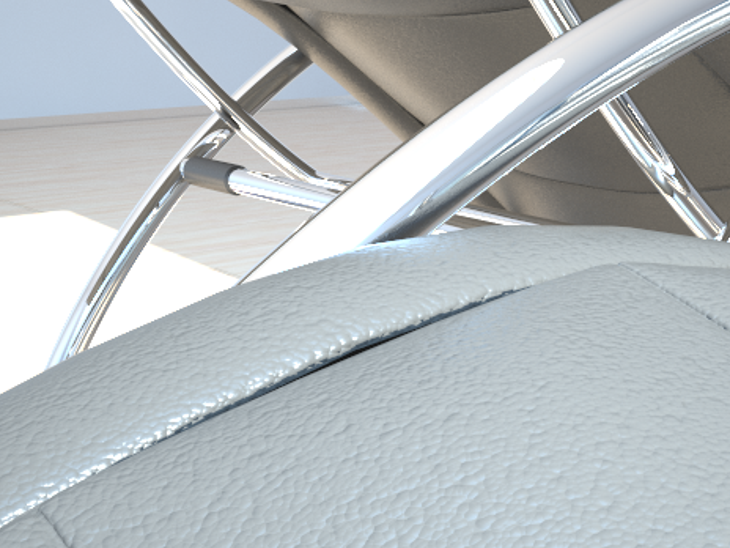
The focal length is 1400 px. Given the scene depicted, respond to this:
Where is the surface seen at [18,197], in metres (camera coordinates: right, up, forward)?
(-0.96, 0.21, 4.06)

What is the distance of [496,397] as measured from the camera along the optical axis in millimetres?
328

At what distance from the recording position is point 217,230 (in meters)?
3.51

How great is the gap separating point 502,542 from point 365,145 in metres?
4.84

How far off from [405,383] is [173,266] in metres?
2.79

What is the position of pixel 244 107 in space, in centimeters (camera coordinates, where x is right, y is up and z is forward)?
(-13, 18, 158)

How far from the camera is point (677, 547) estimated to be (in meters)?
0.28

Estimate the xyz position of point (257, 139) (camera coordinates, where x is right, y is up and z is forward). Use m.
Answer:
(-0.11, 0.14, 1.53)

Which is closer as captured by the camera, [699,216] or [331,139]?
[699,216]

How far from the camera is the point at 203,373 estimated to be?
373 mm

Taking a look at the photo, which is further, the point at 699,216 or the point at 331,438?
the point at 699,216

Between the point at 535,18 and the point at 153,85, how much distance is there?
5.07 metres

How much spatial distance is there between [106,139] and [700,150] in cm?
438

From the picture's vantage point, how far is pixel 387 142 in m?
5.17

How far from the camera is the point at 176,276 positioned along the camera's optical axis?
301 centimetres

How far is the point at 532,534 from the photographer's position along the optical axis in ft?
0.93

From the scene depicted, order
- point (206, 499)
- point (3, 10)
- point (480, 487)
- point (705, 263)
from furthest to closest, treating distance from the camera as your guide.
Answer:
point (3, 10) > point (705, 263) > point (206, 499) > point (480, 487)

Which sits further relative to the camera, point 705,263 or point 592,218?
point 592,218

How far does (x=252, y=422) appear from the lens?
345 mm

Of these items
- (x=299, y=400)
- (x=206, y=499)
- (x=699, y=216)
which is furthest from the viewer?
(x=699, y=216)

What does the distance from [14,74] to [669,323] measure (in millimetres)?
5548

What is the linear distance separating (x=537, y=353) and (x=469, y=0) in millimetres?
760

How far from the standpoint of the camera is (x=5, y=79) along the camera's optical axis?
5673 millimetres
